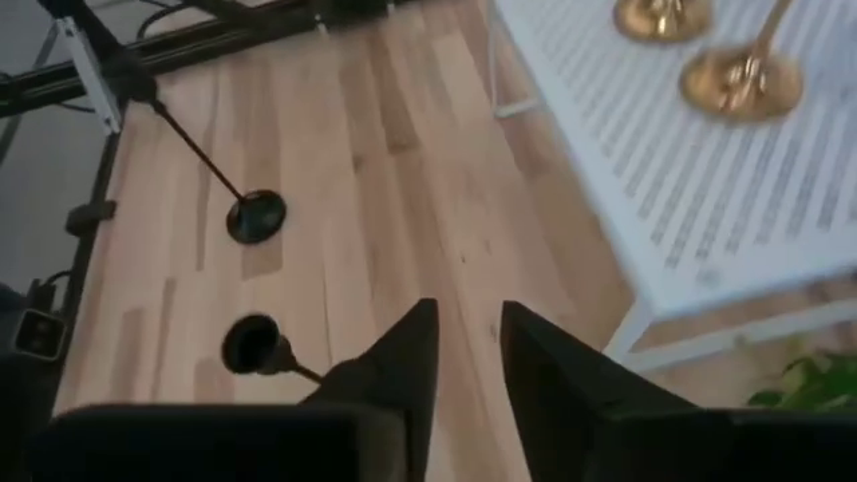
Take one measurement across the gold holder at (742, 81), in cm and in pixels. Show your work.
True span ≈ 5.1 cm
Edges: (737, 46), (784, 115)
Span in the image = √((784 − 737)² + (115 − 46)²) = 83 px
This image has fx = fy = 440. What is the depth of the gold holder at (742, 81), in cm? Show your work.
Depth = focal length × true span / span in the image = 440 × 5.1 / 83 = 27.0 cm
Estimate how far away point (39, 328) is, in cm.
41.7
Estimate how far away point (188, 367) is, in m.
0.407
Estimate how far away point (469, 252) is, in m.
0.414
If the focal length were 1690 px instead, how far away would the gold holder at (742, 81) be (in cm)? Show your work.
Depth = focal length × true span / span in the image = 1690 × 5.1 / 83 = 103.8 cm
